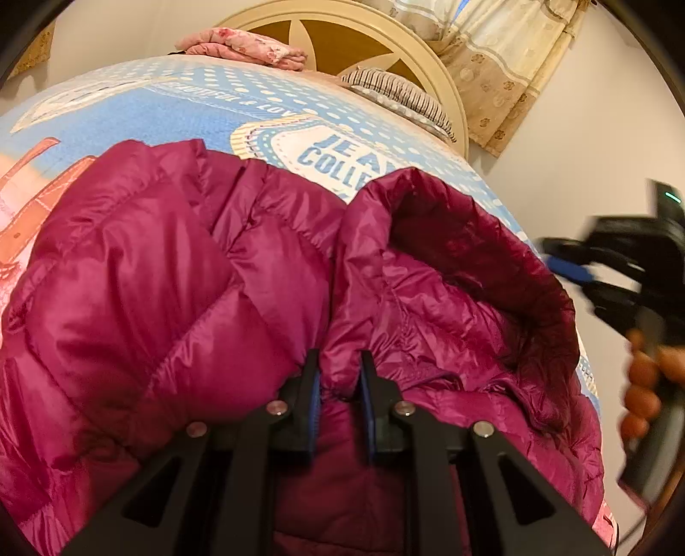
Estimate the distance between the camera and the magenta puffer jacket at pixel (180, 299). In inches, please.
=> 3.1 inches
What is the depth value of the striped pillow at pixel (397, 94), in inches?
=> 36.2 inches
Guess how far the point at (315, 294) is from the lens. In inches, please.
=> 4.6 inches
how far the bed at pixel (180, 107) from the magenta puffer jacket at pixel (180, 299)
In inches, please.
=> 12.6 inches
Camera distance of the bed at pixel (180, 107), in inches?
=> 9.1 inches
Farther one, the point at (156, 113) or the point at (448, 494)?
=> The point at (156, 113)
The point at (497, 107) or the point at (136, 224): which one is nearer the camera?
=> The point at (136, 224)
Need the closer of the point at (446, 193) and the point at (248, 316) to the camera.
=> The point at (248, 316)
